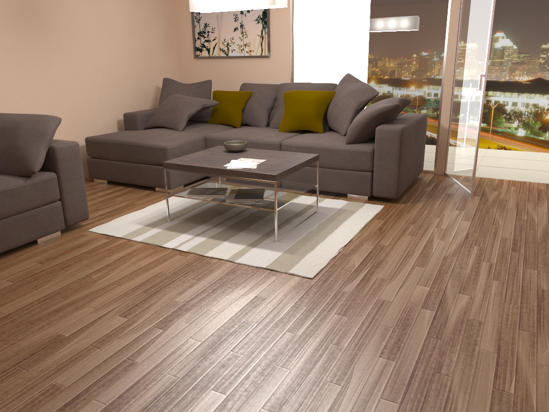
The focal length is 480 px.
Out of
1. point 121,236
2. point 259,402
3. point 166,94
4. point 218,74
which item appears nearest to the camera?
point 259,402

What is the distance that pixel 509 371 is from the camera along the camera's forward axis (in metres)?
2.23

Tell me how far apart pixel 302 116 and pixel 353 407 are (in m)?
3.93

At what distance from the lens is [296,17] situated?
6184 millimetres

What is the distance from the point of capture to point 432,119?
18.8 ft

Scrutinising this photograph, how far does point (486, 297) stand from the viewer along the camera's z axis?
2.90m

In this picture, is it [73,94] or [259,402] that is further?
[73,94]

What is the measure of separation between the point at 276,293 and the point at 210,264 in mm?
654

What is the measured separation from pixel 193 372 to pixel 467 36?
4533 mm

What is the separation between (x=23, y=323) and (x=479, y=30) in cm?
469

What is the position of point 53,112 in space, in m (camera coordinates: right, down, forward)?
(-2.52, -1.07, 5.42)

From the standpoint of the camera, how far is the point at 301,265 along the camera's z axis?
3.36m

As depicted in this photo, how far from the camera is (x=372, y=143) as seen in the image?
16.0 feet

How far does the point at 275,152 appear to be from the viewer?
14.6ft

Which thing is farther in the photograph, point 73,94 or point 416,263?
point 73,94

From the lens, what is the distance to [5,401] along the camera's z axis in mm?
2085

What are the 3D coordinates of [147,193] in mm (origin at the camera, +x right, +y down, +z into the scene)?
(-1391, -132, 5214)

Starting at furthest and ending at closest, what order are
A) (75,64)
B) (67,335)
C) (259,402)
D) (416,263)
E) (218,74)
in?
(218,74) → (75,64) → (416,263) → (67,335) → (259,402)

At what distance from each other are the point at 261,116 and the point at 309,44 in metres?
1.16

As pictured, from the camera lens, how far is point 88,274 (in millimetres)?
3295

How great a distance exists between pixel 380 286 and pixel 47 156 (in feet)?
9.29

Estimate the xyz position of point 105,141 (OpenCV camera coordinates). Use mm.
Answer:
(-1924, -731, 5424)

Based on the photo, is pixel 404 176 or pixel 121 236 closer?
pixel 121 236
